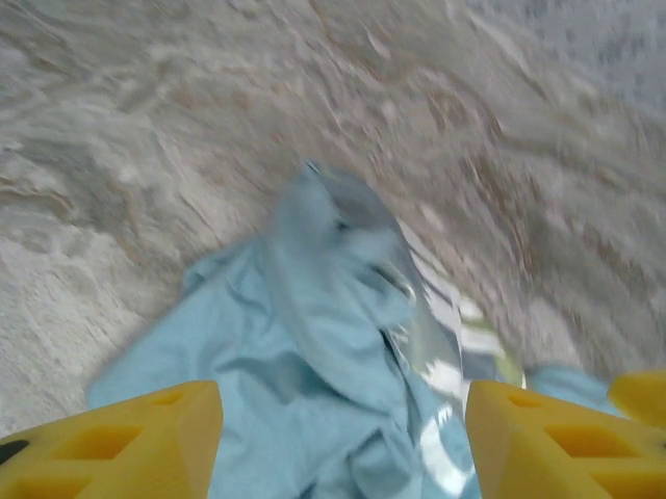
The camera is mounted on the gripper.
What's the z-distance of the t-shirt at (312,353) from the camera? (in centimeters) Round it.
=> 25 cm
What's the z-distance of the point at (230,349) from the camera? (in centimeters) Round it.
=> 29 cm
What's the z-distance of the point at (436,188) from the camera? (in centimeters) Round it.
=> 39 cm
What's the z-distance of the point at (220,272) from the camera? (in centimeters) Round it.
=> 30 cm
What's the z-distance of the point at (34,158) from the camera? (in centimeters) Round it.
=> 28 cm
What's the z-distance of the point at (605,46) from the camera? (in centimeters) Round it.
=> 48 cm
